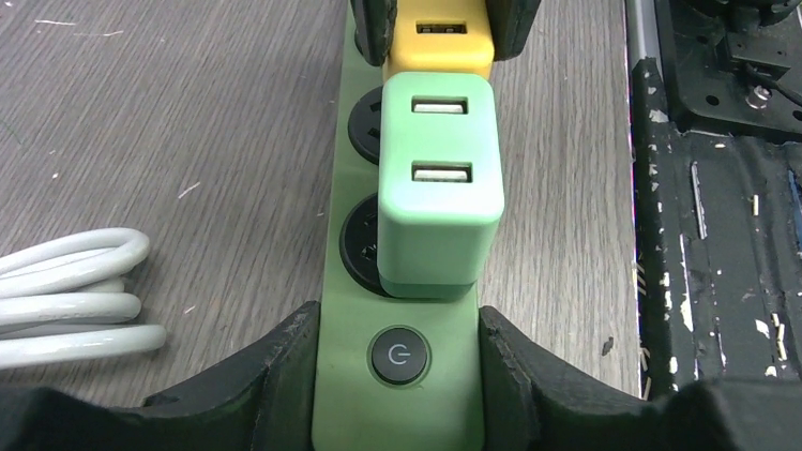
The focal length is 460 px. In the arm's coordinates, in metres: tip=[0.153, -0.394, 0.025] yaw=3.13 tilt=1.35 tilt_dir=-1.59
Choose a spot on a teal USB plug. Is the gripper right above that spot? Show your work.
Teal USB plug: pixel (440, 195)
Going straight down, the gripper lands at: (396, 315)
Offset right in the image ~ 0.006 m
Offset up in the image ~ 0.001 m
Image right, in the arm's axes = (cos(yaw), sin(yaw)) = (cos(3.13), sin(3.13)) = (-1.000, 0.012)
Image up, in the arm's axes = (-sin(yaw), cos(yaw)) = (-0.012, -1.000)
Move = offset right * image right + offset up * image up = 0.006 * (-1.000, 0.012) + 0.001 * (-0.012, -1.000) = (-0.006, -0.001) m
New position = tip + move = (0.153, -0.394) + (-0.006, -0.001) = (0.147, -0.395) m
Length of the move = sqrt((-0.006)**2 + (-0.001)**2) = 0.006 m
Lined up (within 0.02 m)? 0.006 < 0.02, so yes
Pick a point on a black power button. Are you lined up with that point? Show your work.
Black power button: pixel (399, 347)
Going straight down, the gripper lands at: (396, 315)
Offset right in the image ~ 0.000 m
Offset up in the image ~ -0.017 m
Image right, in the arm's axes = (cos(yaw), sin(yaw)) = (cos(3.13), sin(3.13)) = (-1.000, 0.012)
Image up, in the arm's axes = (-sin(yaw), cos(yaw)) = (-0.012, -1.000)
Move = offset right * image right + offset up * image up = 0.000 * (-1.000, 0.012) + (-0.017) * (-0.012, -1.000) = (0.000, 0.017) m
New position = tip + move = (0.153, -0.394) + (0.000, 0.017) = (0.153, -0.377) m
Length of the move = sqrt(0.000**2 + 0.017**2) = 0.017 m
Lined up (within 0.02 m)? 0.017 < 0.02, so yes
